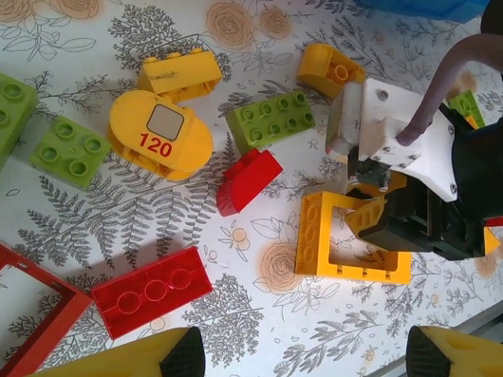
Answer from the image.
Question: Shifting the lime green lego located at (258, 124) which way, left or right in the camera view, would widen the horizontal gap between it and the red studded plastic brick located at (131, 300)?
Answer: right

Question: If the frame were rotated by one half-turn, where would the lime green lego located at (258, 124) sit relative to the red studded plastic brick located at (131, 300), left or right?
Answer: left

